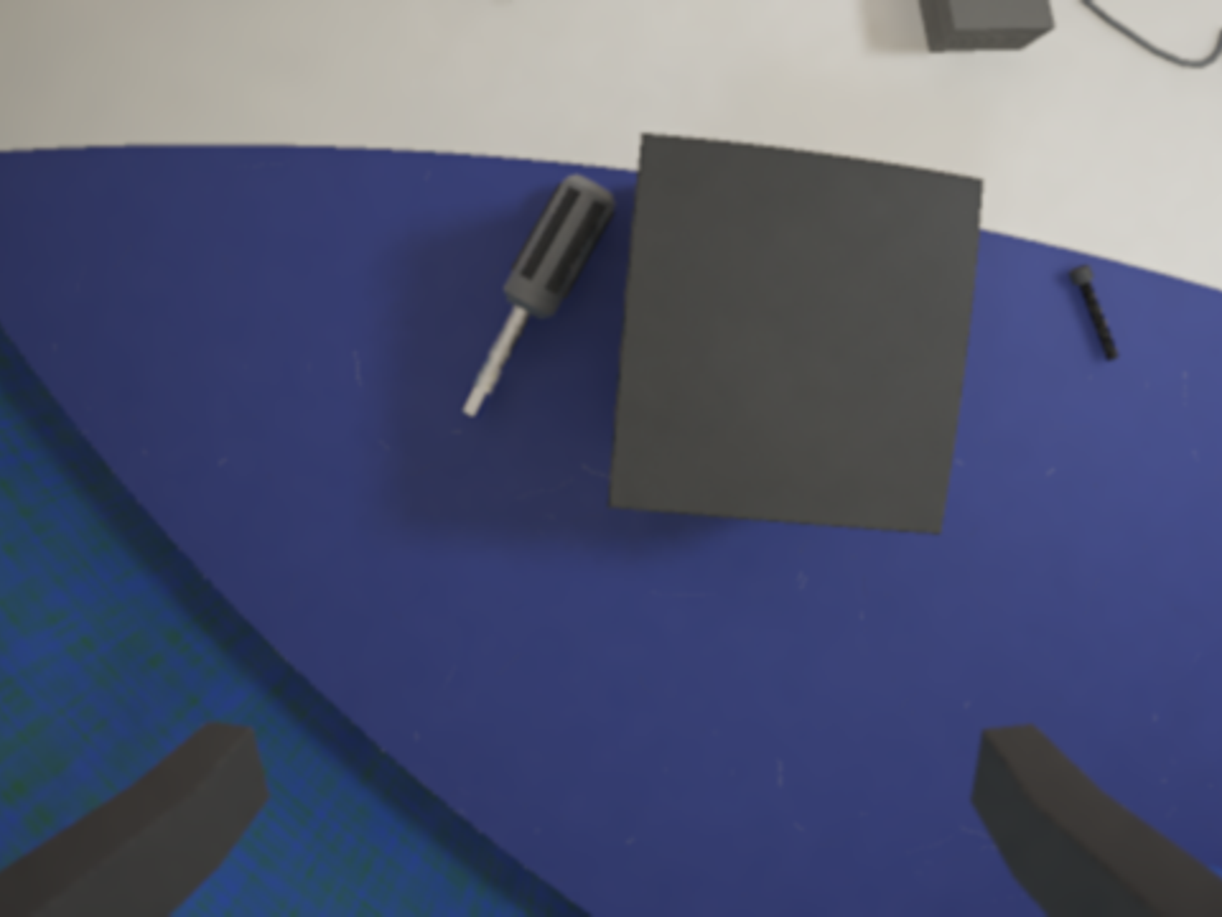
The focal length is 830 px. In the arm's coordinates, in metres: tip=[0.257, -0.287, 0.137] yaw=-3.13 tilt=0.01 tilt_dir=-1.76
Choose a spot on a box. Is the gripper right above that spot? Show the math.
Box: pixel (793, 334)
Going straight down, the gripper lands at: (645, 464)
Gap right in the image: about 0.040 m
Gap up in the image: about 0.051 m
Image right, in the arm's axes = (cos(yaw), sin(yaw)) = (cos(-3.13), sin(-3.13)) = (-1.000, -0.012)
Image up, in the arm's axes = (-sin(yaw), cos(yaw)) = (0.012, -1.000)
Move = gap right * image right + gap up * image up = 0.040 * (-1.000, -0.012) + 0.051 * (0.012, -1.000) = (-0.039, -0.051) m
Goal = tip + move = (0.257, -0.287) + (-0.039, -0.051) = (0.218, -0.338) m
Length of the move = sqrt((-0.039)^2 + (-0.051)^2) = 0.064 m
Lined up (within 0.02 m)? 0.064 >= 0.02, so no
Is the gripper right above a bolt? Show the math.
Bolt: pixel (1093, 309)
Going straight down, the gripper lands at: (645, 464)
Gap right in the image: about 0.171 m
Gap up in the image: about 0.060 m
Image right, in the arm's axes = (cos(yaw), sin(yaw)) = (cos(-3.13), sin(-3.13)) = (-1.000, -0.012)
Image up, in the arm's axes = (-sin(yaw), cos(yaw)) = (0.012, -1.000)
Move = gap right * image right + gap up * image up = 0.171 * (-1.000, -0.012) + 0.060 * (0.012, -1.000) = (-0.170, -0.062) m
Goal = tip + move = (0.257, -0.287) + (-0.170, -0.062) = (0.087, -0.349) m
Length of the move = sqrt((-0.170)^2 + (-0.062)^2) = 0.181 m
Lined up (within 0.02 m)? 0.181 >= 0.02, so no
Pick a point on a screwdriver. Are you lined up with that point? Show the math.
Screwdriver: pixel (546, 271)
Going straight down, the gripper lands at: (645, 464)
Gap right in the image: about -0.032 m
Gap up in the image: about 0.069 m
Image right, in the arm's axes = (cos(yaw), sin(yaw)) = (cos(-3.13), sin(-3.13)) = (-1.000, -0.012)
Image up, in the arm's axes = (-sin(yaw), cos(yaw)) = (0.012, -1.000)
Move = gap right * image right + gap up * image up = -0.032 * (-1.000, -0.012) + 0.069 * (0.012, -1.000) = (0.033, -0.069) m
Goal = tip + move = (0.257, -0.287) + (0.033, -0.069) = (0.290, -0.356) m
Length of the move = sqrt(0.033^2 + (-0.069)^2) = 0.076 m
Lined up (within 0.02 m)? 0.076 >= 0.02, so no
